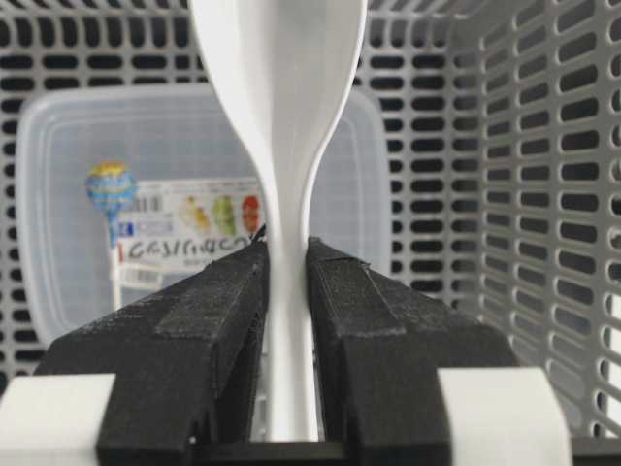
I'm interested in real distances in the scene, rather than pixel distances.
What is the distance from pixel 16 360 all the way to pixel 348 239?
0.216 meters

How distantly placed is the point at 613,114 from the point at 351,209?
14.4 centimetres

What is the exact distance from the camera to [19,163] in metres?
0.341

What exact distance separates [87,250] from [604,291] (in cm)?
27.8

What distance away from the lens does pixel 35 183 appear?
1.135 feet

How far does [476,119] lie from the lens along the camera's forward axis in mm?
426

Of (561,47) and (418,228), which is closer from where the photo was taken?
(561,47)

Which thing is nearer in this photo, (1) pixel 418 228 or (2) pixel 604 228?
(2) pixel 604 228

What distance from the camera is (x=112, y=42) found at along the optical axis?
1.343 ft

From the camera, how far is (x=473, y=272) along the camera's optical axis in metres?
0.441

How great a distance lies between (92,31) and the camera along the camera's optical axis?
402 millimetres

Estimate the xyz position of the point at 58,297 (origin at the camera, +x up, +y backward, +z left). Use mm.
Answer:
(-40, -354, 138)

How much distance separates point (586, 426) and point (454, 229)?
16.5 centimetres

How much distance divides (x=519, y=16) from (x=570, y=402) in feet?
0.751

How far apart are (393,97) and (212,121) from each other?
5.70 inches

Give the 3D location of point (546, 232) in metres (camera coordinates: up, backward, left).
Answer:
(-0.002, -0.366, -0.147)

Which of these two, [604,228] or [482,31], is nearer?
[604,228]

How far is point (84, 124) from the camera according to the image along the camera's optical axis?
13.65 inches

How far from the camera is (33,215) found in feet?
1.135

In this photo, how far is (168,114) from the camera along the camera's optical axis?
0.349 metres

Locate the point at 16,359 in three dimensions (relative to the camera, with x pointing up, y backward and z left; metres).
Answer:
(-0.080, -0.376, 0.173)
